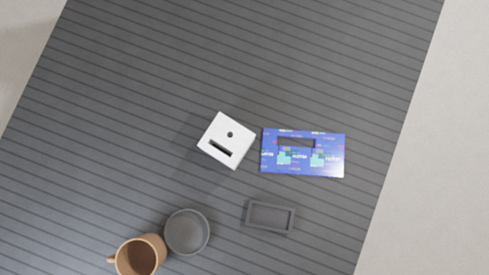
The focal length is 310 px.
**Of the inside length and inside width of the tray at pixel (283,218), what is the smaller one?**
4.2 cm.

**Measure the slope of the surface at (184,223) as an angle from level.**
0 deg.

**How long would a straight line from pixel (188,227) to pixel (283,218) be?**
21.1 cm.

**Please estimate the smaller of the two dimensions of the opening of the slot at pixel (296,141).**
2.3 cm.

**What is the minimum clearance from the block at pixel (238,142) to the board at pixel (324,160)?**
1.9 cm.

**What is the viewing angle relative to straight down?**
9 deg.

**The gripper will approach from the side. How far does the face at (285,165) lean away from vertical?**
90 deg.

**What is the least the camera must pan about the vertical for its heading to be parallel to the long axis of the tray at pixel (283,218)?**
82 deg.

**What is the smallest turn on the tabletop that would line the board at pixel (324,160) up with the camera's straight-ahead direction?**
89 deg.

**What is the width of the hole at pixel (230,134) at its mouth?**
1.4 cm.

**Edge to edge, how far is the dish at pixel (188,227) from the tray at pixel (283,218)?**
7.7 cm.

